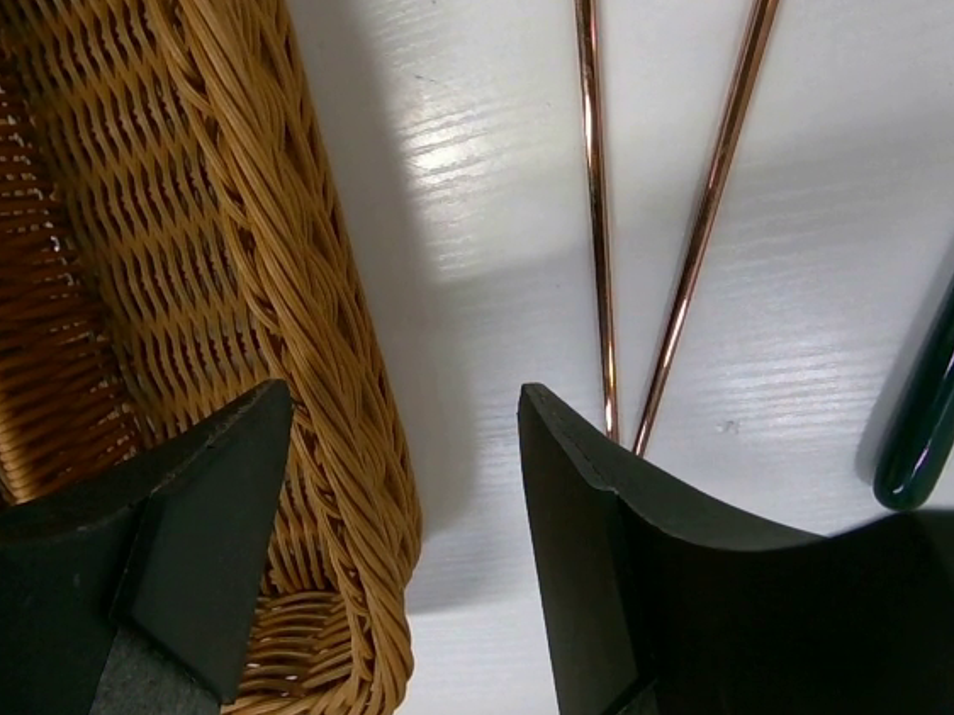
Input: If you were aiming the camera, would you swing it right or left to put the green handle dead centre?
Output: right
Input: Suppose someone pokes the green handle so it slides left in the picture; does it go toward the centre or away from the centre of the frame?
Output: toward the centre
